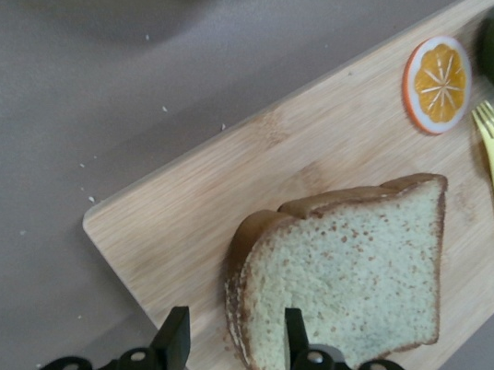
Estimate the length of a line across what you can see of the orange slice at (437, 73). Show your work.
Actual size: about 5.8 cm
Endpoints: (437, 37), (437, 133)
Size in pixels = 133 - 37 = 96 px
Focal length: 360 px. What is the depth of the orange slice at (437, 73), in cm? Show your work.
Distance from the camera = focal length * actual size / size in pixels = 360 * 5.8 / 96 = 21.8 cm
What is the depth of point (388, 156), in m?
0.218
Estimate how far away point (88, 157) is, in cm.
16.3
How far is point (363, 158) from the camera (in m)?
0.210
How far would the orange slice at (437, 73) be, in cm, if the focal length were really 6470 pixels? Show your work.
Distance from the camera = focal length * actual size / size in pixels = 6470 * 5.8 / 96 = 390.9 cm
